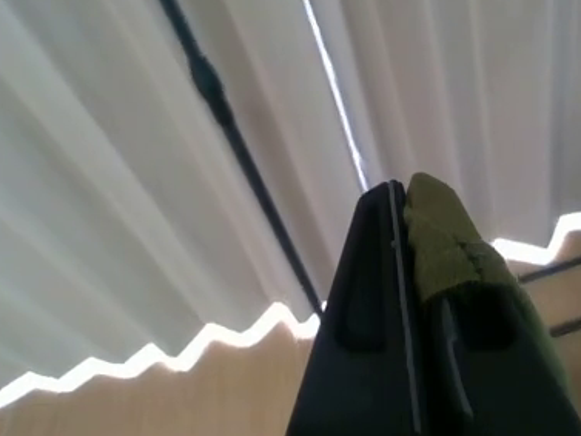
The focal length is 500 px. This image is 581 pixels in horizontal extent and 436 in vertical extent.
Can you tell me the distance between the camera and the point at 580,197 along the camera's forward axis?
3.809ft

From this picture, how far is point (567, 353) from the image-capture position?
103.9 centimetres

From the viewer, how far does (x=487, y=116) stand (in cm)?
95.5

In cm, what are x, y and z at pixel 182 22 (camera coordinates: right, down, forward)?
(-12.1, -22.6, 59.8)

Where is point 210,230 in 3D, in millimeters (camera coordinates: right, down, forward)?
(-168, 25, 1113)

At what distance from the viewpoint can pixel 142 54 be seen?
822 mm

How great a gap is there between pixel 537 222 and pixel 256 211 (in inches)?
26.73

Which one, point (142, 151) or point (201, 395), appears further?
point (201, 395)

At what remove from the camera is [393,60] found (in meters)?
0.863

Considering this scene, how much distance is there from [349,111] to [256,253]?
43.9 centimetres

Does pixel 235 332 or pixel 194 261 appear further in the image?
pixel 235 332

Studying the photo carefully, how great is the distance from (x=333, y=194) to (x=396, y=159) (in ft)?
0.504

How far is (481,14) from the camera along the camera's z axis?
2.654ft

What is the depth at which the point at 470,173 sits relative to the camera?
104.0 cm

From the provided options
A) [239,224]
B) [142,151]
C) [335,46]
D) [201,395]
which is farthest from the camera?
[201,395]

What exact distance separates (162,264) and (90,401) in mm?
514

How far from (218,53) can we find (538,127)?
63.7 centimetres

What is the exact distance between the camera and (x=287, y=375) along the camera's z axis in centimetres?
128.4

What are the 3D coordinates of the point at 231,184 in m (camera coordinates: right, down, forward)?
(-0.111, -0.068, 1.009)

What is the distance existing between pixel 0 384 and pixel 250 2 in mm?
1257

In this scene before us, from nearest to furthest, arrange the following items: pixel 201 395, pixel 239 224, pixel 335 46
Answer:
pixel 335 46 < pixel 239 224 < pixel 201 395

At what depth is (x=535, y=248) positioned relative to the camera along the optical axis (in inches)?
48.33

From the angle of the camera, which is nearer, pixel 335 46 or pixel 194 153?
pixel 335 46
